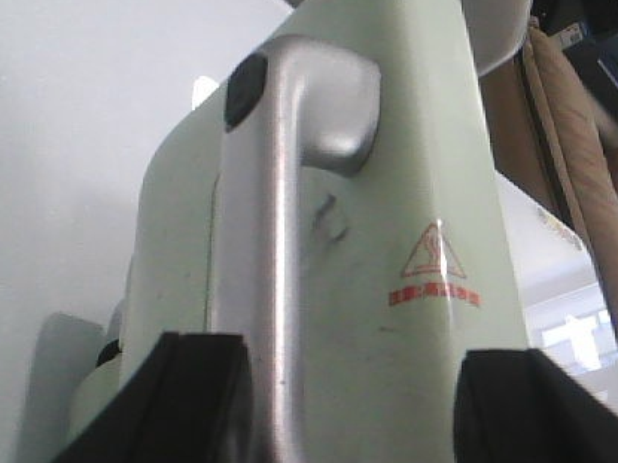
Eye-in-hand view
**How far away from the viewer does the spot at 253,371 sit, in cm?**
Roughly 13.9 cm.

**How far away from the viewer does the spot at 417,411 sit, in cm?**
Roughly 15.4 cm.

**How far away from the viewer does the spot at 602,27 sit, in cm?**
Roughly 184.5 cm.

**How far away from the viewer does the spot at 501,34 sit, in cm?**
Roughly 117.9 cm.

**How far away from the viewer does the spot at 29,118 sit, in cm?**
Roughly 40.1 cm.

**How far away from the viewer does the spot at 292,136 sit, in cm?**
Roughly 17.3 cm.

